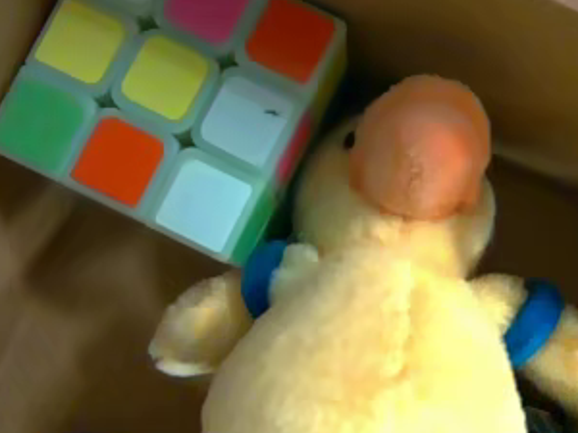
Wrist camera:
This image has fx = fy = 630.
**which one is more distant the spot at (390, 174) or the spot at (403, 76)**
the spot at (403, 76)

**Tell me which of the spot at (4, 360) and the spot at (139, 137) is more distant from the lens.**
the spot at (4, 360)

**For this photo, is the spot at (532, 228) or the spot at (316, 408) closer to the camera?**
the spot at (316, 408)

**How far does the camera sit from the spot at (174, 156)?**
about 13.4 centimetres

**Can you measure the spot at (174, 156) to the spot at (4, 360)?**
about 9.3 centimetres

